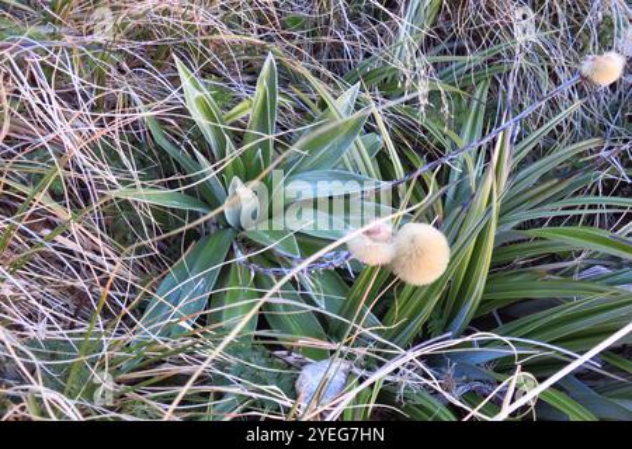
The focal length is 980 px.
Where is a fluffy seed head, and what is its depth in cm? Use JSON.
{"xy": [420, 254], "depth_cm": 76.1}
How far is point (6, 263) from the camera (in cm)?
98.1
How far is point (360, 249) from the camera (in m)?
0.782
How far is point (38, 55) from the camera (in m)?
1.078
